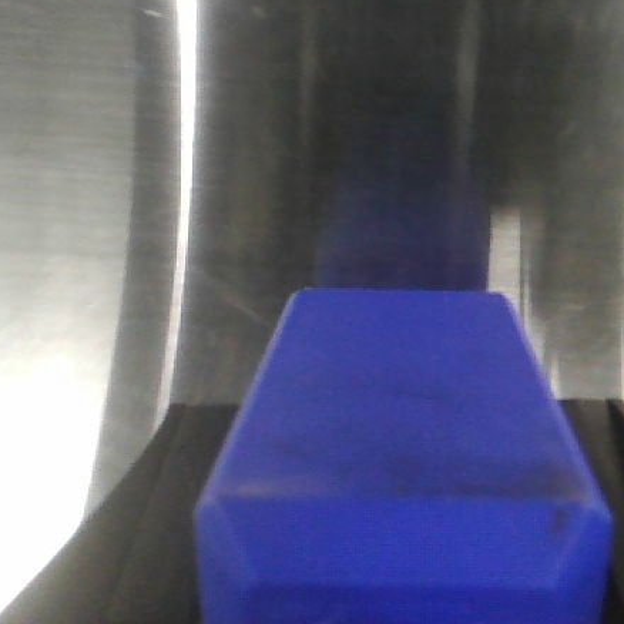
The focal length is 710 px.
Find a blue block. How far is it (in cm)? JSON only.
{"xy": [402, 477], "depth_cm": 6.8}
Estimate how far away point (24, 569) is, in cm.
17.9
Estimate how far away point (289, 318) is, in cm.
10.6
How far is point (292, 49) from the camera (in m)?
0.155
